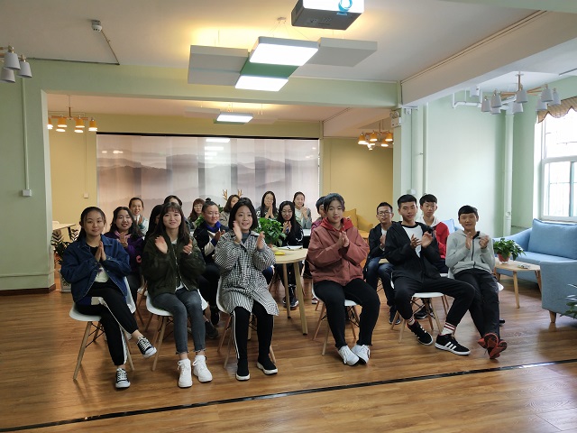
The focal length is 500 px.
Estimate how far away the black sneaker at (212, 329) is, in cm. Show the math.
Edges: (208, 320), (210, 339)
Real span parallel to the image plane ≈ 17.9 cm
Span in pixels = √((210 - 208)² + (339 - 320)²) = 19 px
Distance = focal length · real span / span in pixels = 500 · 17.9 / 19 = 471.1 cm
